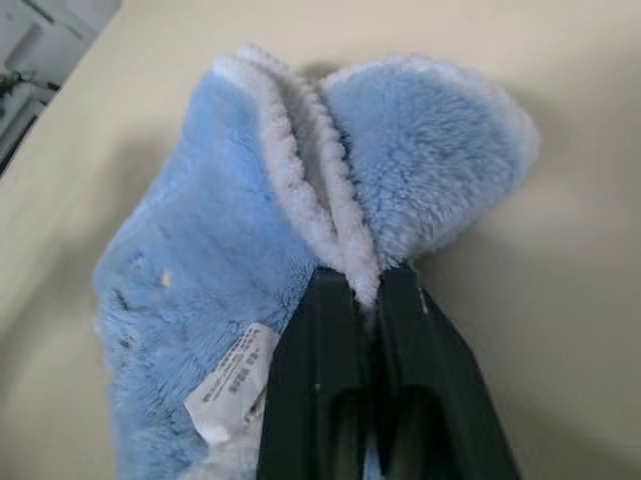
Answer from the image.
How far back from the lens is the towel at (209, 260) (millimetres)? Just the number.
120
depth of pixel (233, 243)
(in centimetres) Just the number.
11.4
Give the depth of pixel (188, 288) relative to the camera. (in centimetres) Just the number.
12.2
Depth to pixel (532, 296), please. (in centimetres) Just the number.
8.3
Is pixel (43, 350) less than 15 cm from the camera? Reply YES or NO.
NO.
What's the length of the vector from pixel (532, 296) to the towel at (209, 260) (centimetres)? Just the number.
8.6
